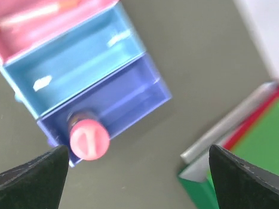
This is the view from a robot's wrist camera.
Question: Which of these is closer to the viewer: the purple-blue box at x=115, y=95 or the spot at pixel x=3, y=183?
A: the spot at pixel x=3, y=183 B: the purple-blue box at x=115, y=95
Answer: A

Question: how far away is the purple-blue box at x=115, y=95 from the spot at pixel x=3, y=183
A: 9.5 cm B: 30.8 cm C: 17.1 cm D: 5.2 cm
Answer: B

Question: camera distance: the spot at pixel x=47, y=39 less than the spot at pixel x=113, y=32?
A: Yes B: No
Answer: A

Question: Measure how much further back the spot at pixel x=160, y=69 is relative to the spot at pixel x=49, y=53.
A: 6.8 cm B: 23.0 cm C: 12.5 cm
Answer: A

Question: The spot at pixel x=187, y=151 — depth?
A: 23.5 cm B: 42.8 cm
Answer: B

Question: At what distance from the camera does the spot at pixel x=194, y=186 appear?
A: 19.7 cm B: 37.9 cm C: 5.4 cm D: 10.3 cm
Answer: B

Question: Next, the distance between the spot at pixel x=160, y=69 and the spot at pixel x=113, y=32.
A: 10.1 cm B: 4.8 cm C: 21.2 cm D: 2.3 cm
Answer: A

